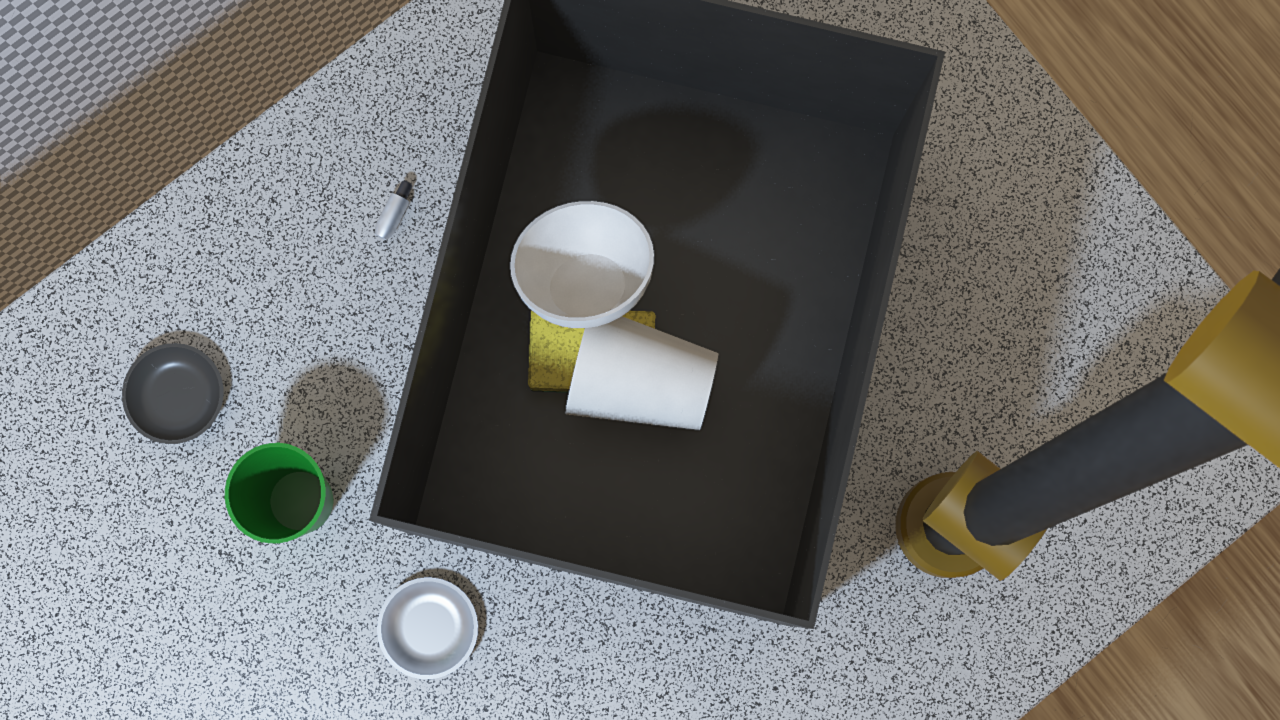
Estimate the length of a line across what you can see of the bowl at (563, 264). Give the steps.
Actual size ≈ 10.3 cm
Edge pixels: (510, 264), (652, 264)
Size in the image = 652 - 510 = 142 px
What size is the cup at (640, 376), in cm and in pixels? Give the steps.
Actual size ≈ 10.0 cm
Edge pixels: (576, 361), (709, 392)
Size in the image = sqrt((709 - 576)^2 + (392 - 361)^2) = 137 px
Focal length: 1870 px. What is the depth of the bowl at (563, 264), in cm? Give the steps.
Distance from the camera = focal length * actual size / size in the image = 1870 * 10.3 / 142 = 135.6 cm
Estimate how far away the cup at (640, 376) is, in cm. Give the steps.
Distance from the camera = focal length * actual size / size in the image = 1870 * 10.0 / 137 = 136.5 cm
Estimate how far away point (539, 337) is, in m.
1.434
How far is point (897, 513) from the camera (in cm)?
144.2
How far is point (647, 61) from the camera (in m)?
1.449
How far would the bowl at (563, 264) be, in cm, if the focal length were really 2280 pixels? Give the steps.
Distance from the camera = focal length * actual size / size in the image = 2280 * 10.3 / 142 = 165.4 cm
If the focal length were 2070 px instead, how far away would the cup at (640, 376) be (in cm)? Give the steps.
Distance from the camera = focal length * actual size / size in the image = 2070 * 10.0 / 137 = 151.1 cm
